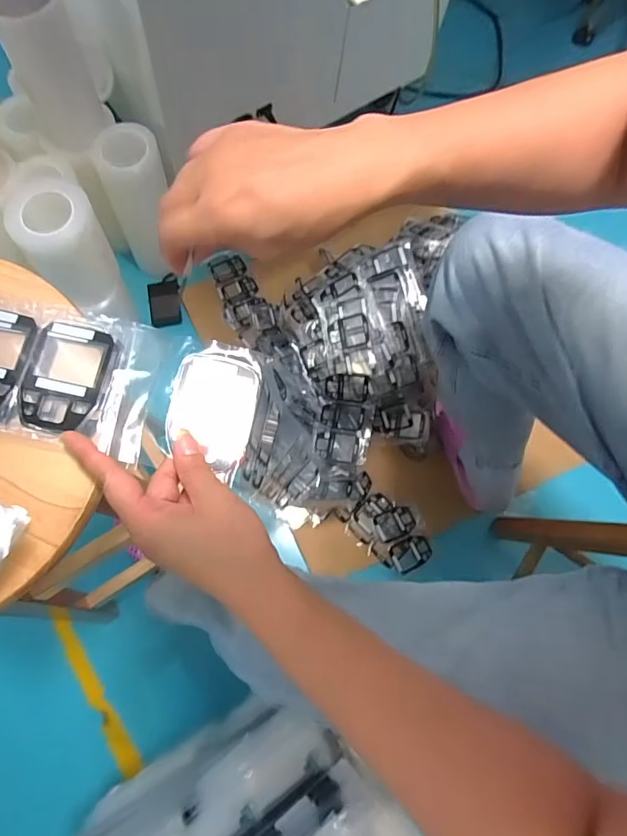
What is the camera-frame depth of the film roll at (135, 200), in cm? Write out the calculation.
Edge pixels: (116, 123), (160, 278)
True span across the view ≈ 32.9 cm
Span in pixels = √((160 − 116)² + (278 − 123)²) = 161 px
Focal length ≈ 440 px
Depth = focal length × true span / span in pixels = 440 × 32.9 / 161 = 89.9 cm
